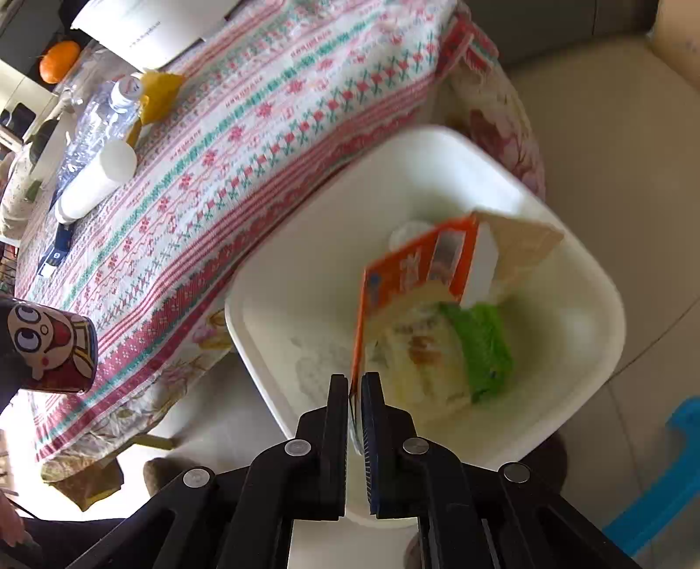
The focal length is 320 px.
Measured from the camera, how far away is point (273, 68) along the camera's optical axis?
0.23 meters

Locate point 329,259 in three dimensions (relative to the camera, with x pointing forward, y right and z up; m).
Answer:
(0.303, -0.020, 0.033)

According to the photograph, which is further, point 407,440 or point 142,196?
point 142,196

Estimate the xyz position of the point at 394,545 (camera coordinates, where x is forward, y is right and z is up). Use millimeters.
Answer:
(404, 69, -397)

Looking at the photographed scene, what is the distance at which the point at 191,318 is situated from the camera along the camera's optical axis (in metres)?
0.24

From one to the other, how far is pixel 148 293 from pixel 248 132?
0.14 metres

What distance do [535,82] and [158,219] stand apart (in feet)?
2.16

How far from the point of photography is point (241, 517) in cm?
4.5

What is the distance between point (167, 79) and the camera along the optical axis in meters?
0.25

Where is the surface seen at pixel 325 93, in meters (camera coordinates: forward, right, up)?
(0.178, -0.016, 0.127)

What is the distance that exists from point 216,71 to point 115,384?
332 mm

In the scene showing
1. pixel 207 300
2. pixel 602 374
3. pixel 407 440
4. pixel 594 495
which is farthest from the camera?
pixel 594 495

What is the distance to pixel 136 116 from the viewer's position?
24.7 cm

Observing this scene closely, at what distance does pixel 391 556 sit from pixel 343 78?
60.9cm

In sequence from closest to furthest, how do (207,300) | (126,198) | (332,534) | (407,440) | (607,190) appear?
(407,440)
(207,300)
(126,198)
(607,190)
(332,534)

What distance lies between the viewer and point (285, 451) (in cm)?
6.3

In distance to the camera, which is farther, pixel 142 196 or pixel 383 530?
pixel 383 530

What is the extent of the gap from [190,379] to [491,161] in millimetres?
320

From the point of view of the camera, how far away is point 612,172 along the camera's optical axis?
38.7cm

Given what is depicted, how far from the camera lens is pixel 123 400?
0.846 ft

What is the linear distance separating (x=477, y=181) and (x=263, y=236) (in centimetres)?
16.5

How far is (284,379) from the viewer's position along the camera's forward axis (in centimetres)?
23.7
